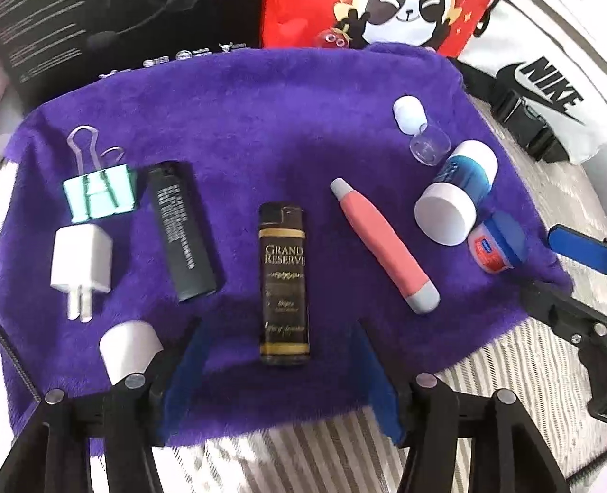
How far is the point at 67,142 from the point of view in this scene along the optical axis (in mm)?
137

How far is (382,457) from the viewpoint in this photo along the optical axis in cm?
12.3

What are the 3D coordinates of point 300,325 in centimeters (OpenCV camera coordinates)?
(-0.1, 3.6, 12.9)

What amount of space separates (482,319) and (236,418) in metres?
0.136

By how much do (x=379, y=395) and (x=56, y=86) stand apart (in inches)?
10.98

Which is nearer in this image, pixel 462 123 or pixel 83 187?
pixel 83 187

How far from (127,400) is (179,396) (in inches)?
0.70

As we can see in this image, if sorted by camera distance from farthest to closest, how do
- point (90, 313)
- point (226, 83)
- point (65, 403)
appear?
1. point (226, 83)
2. point (90, 313)
3. point (65, 403)

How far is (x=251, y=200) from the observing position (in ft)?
0.518

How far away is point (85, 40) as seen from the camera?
0.398 feet

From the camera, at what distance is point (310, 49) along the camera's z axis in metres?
0.174

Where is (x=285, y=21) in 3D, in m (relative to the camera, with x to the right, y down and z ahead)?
(-0.010, -0.172, 0.174)

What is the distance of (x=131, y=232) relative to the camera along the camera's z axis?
139 mm

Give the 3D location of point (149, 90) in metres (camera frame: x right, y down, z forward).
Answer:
(-0.099, -0.104, 0.152)

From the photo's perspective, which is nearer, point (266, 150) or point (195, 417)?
point (195, 417)

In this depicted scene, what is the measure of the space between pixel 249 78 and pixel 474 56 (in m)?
0.274

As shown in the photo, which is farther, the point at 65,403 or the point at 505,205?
the point at 505,205

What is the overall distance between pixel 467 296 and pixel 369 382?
0.107 meters

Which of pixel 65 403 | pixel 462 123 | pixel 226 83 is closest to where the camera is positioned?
pixel 65 403

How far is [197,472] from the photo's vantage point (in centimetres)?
10.6

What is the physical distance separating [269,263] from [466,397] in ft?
0.332

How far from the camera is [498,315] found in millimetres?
132

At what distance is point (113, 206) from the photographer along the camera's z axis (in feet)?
0.446
